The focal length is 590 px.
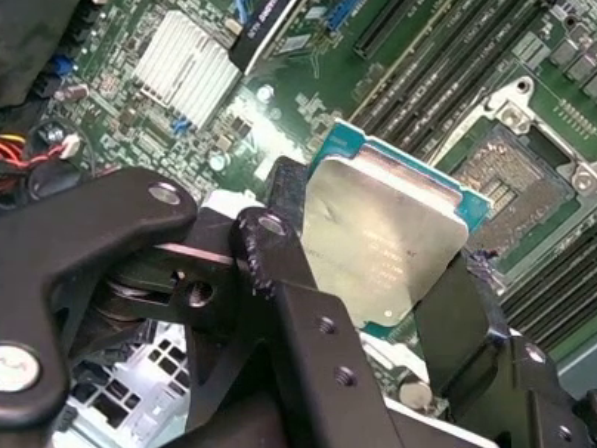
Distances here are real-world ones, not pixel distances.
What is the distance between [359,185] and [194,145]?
0.195m

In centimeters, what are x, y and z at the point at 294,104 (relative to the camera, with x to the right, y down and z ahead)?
(-0.1, -6.0, 30.0)

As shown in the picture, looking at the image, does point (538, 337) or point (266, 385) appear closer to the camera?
point (266, 385)

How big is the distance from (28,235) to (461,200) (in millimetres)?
104

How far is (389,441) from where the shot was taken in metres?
0.069

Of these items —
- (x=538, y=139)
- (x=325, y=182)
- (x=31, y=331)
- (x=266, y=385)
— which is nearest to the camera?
(x=31, y=331)

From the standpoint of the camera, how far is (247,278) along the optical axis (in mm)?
100

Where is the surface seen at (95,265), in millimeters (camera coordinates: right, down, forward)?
(-29, 6, 85)

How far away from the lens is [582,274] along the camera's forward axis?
0.287 metres

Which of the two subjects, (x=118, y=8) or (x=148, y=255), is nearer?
(x=148, y=255)

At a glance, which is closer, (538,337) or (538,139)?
(538,139)

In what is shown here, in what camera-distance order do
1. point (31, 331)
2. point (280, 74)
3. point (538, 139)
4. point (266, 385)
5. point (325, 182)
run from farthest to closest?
point (280, 74), point (538, 139), point (325, 182), point (266, 385), point (31, 331)

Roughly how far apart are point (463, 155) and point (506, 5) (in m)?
0.069

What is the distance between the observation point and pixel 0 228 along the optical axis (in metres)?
0.080

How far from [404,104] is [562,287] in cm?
12.4

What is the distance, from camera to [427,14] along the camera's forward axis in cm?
26.9

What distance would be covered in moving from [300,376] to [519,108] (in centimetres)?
23.2

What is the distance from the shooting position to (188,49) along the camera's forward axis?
299 mm

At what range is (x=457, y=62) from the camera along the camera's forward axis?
27.2 cm

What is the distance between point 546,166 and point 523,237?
3.8 cm

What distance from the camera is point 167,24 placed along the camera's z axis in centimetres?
29.5

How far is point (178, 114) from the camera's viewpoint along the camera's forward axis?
0.318 meters

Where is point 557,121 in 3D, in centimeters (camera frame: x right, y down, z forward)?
(12.0, -4.7, 26.8)
